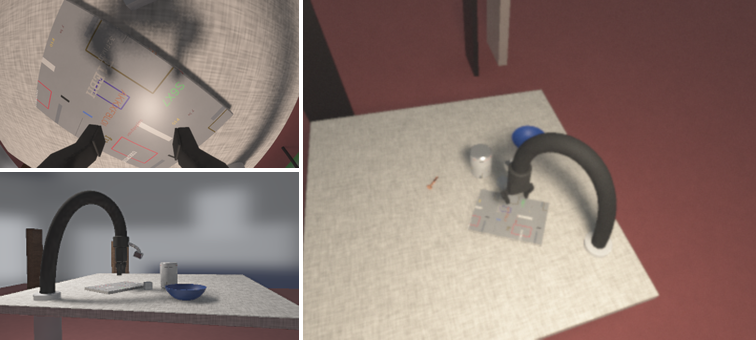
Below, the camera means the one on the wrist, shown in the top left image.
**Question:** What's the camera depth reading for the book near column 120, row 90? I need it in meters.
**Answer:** about 0.134 m

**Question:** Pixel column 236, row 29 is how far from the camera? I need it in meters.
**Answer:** about 0.114 m

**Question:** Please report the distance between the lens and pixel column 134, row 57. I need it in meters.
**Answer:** about 0.120 m

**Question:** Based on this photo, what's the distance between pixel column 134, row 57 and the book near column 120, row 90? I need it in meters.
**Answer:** about 0.037 m

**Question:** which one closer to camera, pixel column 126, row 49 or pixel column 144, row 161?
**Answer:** pixel column 126, row 49

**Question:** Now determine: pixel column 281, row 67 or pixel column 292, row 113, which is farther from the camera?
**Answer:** pixel column 292, row 113

